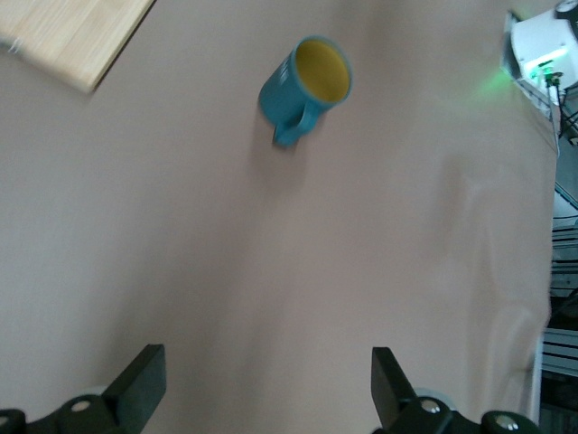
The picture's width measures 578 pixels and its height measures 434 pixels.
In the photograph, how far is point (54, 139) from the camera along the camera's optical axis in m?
0.335

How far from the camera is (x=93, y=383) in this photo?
12.74 inches

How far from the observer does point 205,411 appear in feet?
1.213

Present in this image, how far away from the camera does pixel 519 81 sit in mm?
819

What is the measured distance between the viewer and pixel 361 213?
1.699 feet

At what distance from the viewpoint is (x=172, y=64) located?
0.404 m

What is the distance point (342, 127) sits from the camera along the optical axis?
524 mm

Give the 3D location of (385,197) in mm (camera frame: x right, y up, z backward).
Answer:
(146, 36, -547)

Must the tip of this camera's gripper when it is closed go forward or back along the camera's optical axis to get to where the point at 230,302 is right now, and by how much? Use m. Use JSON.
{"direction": "forward", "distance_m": 0.236}

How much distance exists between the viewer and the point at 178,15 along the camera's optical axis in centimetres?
41.6

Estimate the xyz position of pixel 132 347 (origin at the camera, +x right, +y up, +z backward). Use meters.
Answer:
(-0.158, -0.125, -0.344)

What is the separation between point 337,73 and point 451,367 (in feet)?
1.601

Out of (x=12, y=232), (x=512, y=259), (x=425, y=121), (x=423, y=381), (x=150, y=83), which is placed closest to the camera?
(x=12, y=232)

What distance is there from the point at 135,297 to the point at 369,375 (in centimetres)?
32.7

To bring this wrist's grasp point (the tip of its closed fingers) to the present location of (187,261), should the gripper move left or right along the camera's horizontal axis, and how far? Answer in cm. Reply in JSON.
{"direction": "left", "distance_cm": 10.4}

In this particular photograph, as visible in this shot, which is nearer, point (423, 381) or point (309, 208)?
point (309, 208)

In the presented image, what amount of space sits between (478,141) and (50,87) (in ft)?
2.330

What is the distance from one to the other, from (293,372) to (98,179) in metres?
0.309

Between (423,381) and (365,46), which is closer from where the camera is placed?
(423,381)

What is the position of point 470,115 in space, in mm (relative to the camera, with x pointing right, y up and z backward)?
(361, 212, -700)

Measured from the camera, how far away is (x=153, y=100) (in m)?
0.388

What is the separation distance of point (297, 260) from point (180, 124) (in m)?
0.217

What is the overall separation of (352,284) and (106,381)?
31.4cm

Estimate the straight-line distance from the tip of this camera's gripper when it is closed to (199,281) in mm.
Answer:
240

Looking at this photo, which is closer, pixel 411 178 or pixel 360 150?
pixel 360 150

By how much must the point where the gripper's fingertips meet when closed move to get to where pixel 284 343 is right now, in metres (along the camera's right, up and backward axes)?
(0.002, -0.087, -0.263)

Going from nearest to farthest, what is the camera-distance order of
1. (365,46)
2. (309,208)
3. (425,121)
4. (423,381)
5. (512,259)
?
(309,208)
(423,381)
(365,46)
(425,121)
(512,259)
